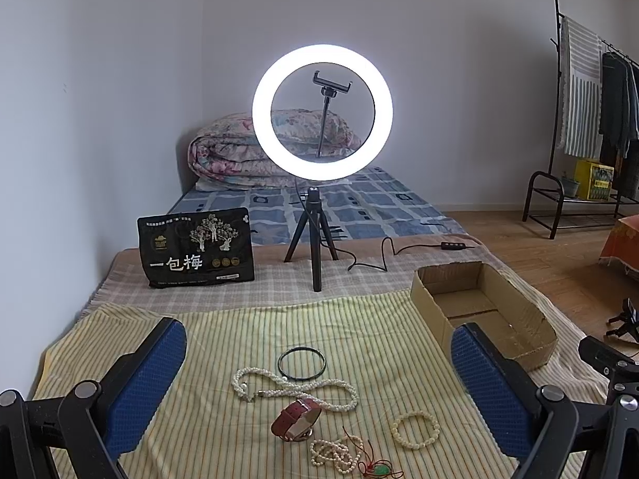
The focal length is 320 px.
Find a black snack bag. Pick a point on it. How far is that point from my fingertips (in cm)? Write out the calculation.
Where the fingertips would meet: pixel (314, 315), depth: about 13.1 cm
Black snack bag: pixel (185, 249), depth: about 61.3 cm
Forward = object depth - fingertip depth = 61.3 - 13.1 = 48.2 cm
Right of the fingertips: about -26.3 cm
Down from the fingertips: about 0.1 cm
Straight-line distance = sqrt(forward^2 + right^2 + down^2) = sqrt(48.2^2 + (-26.3)^2 + 0.1^2) = 54.9 cm
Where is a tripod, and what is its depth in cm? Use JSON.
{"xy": [313, 216], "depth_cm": 65.0}
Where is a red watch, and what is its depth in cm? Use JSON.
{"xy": [295, 418], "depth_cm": 30.4}
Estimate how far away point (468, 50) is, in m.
1.635
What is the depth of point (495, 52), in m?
1.640
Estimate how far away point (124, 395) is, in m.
0.066
